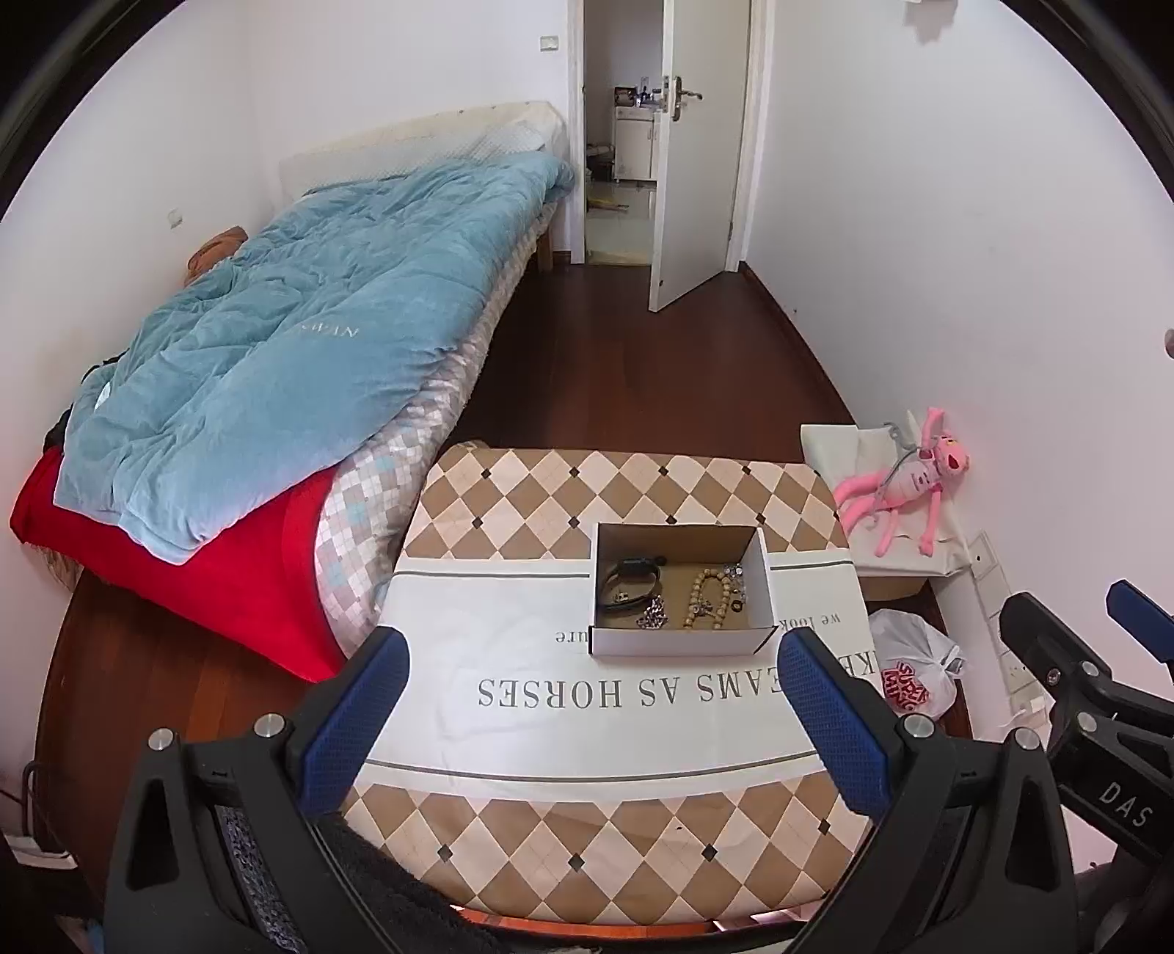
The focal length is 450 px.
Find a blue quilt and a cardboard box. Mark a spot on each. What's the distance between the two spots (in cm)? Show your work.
Blue quilt: pixel (263, 376), depth ≈ 47.5 cm
Cardboard box: pixel (690, 548), depth ≈ 49.0 cm
Offset across the image ≈ 59.7 cm
Depth offset = 49.0 - 47.5 = 1.5 cm
Distance = sqrt(offset across the image^2 + depth offset^2) = sqrt(59.7^2 + 1.5^2) = 59.7 cm
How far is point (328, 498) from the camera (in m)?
0.517
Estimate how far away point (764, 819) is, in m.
0.324
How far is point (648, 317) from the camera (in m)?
1.815
